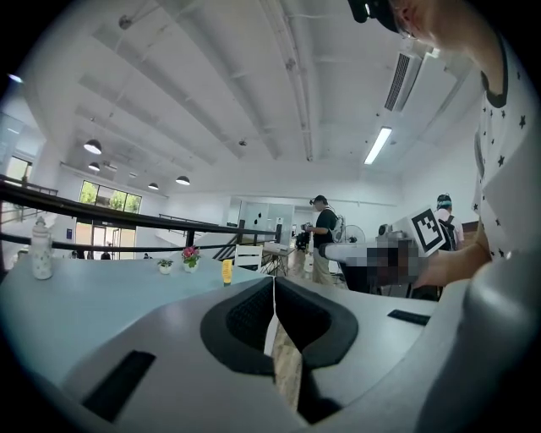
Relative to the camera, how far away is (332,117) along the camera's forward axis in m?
2.16

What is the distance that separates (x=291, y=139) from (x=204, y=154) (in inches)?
138.14

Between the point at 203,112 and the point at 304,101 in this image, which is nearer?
the point at 304,101

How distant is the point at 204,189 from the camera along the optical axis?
512.4cm

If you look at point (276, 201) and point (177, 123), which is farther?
point (276, 201)

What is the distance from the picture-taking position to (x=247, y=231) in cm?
201.5

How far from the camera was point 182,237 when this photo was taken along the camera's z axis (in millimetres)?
4915

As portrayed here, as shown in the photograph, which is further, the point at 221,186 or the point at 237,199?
the point at 237,199

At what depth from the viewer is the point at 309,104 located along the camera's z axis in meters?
1.83

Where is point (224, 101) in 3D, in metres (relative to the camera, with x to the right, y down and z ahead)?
(-1.071, -2.599, 2.235)

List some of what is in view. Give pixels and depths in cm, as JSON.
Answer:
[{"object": "flower pot", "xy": [190, 257], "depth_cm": 58.8}]

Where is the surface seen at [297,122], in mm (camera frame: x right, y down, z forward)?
(580, -2055, 2402)

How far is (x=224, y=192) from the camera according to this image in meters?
4.79

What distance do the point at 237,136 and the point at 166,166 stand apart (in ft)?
12.73

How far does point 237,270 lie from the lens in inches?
32.92

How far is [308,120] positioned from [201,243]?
11.766 feet

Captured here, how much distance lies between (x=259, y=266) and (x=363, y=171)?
395.0 centimetres

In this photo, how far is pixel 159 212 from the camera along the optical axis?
5359 mm
